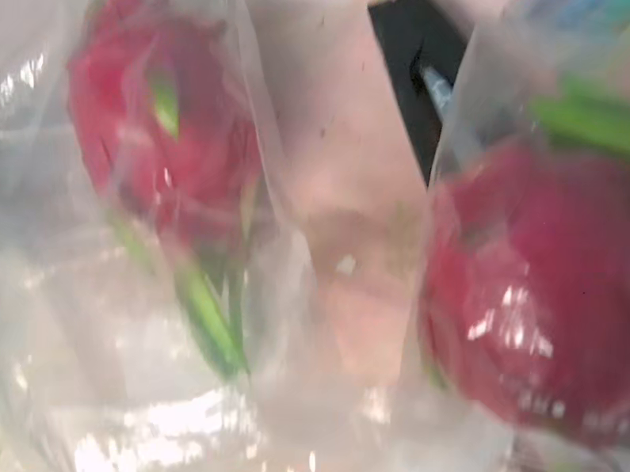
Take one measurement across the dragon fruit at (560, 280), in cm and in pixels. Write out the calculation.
Physical size ≈ 8.7 cm
Endpoints: (534, 426), (584, 153)
Size in the image = √((584 − 534)² + (426 − 153)²) = 278 px
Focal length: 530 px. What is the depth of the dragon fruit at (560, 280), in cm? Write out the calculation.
Depth = focal length × physical size ÷ size in the image = 530 × 8.7 ÷ 278 = 16.6 cm
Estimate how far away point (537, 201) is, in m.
0.174
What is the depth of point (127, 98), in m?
0.236
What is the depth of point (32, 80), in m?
0.390
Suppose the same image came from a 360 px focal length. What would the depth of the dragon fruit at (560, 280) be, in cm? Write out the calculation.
Depth = focal length × physical size ÷ size in the image = 360 × 8.7 ÷ 278 = 11.3 cm
